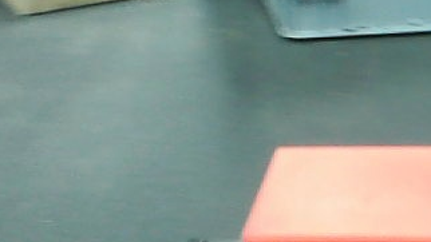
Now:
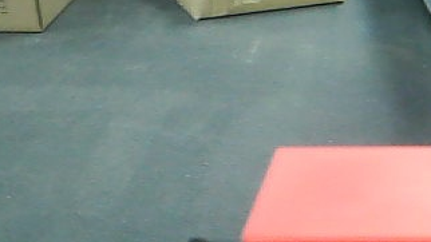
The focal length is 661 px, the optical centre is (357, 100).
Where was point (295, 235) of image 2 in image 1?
moved
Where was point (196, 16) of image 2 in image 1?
[21, 12]
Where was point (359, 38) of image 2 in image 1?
[193, 23]
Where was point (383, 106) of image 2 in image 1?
[214, 83]
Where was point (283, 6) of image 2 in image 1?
out of view
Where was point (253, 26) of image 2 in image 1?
[84, 18]
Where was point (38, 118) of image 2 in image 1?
out of view
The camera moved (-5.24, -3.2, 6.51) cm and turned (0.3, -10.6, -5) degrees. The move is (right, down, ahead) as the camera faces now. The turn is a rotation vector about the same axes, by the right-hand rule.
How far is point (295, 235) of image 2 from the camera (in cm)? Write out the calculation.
Same point in image 1: it moved, so can't triangulate
Depth by eye ≈ 8.7 cm
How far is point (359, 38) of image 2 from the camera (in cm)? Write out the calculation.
Same point in image 1: (193, 23)
Lens distortion: small
With the camera's turn undone = (193, 23) rotated by (-0.3, 10.6, 5) degrees = (325, 20)
Parallax in x = 325 - 359 = -34 px
Pixels from centre = 325 - 357 = -32 px
Depth = (focal length × move right - pixels from centre × move ahead) / parallax = (661 × (-5.24) - (-32) × 6.51) / (-34) = (-3463.64 - (-208.32)) / (-34) = -3255.32 / (-34) = 95.7 cm
